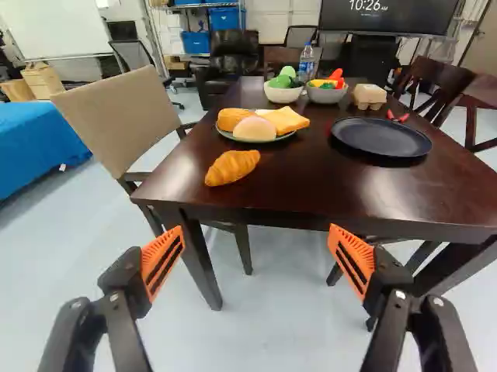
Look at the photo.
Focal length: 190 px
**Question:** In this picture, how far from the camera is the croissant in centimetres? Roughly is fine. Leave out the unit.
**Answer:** 36

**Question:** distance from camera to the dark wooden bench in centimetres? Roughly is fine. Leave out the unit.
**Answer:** 38

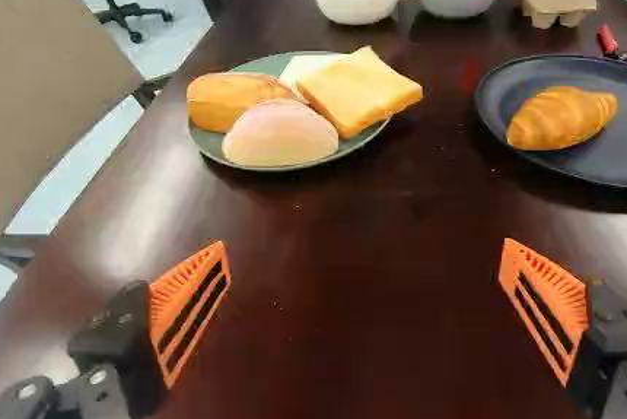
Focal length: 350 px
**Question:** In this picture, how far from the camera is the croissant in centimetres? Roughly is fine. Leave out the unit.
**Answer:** 34

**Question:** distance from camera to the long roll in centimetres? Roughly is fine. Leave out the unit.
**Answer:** 38

